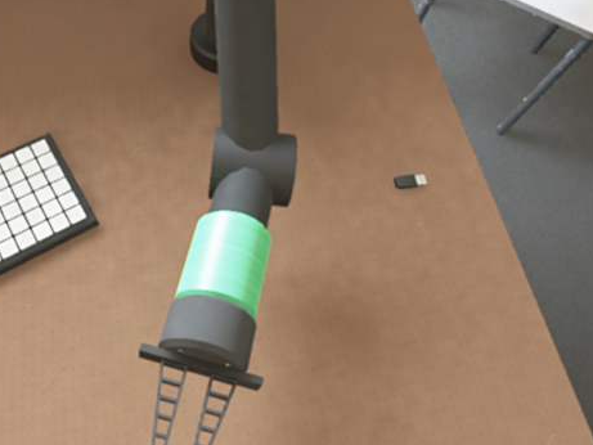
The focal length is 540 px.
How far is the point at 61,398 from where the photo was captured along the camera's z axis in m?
0.513

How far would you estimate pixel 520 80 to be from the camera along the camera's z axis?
72.53 inches

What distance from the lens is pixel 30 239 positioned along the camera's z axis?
0.545 metres

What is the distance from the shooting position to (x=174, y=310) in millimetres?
389

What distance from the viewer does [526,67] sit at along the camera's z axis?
187.0cm

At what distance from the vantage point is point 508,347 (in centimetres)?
62.0

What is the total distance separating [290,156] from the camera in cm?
46.5

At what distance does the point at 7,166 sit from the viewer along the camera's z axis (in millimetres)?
570
